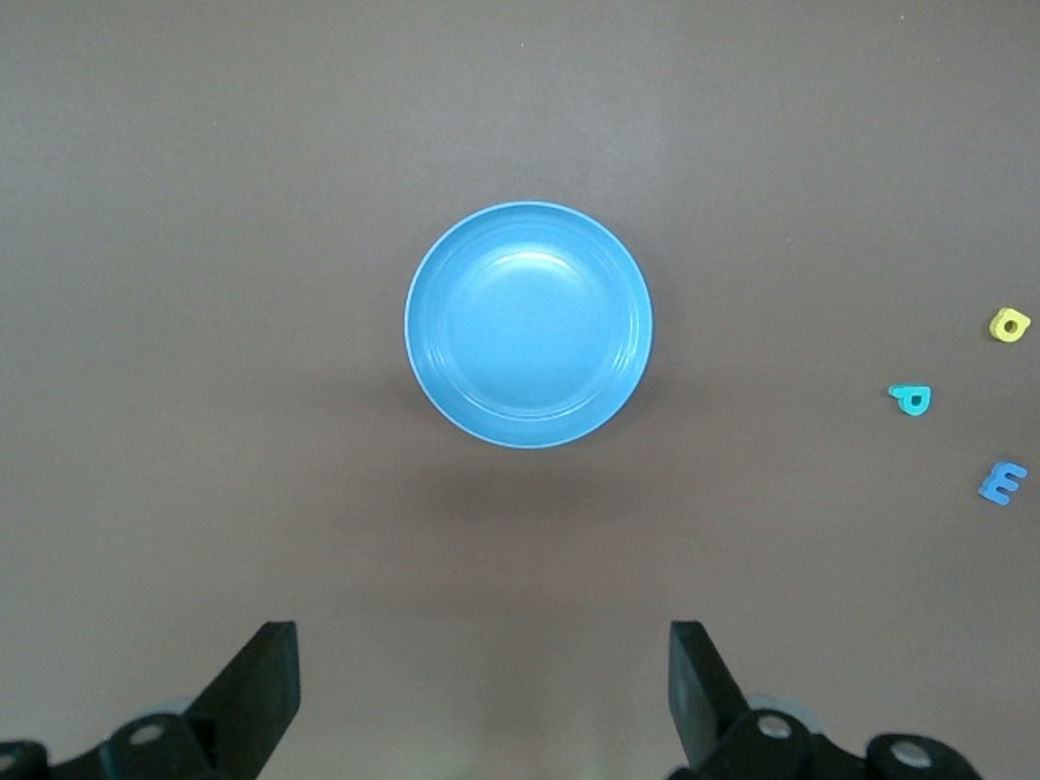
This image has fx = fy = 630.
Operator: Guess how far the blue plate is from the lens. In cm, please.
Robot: about 52.2cm
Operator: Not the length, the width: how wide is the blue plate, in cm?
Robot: about 19.7cm
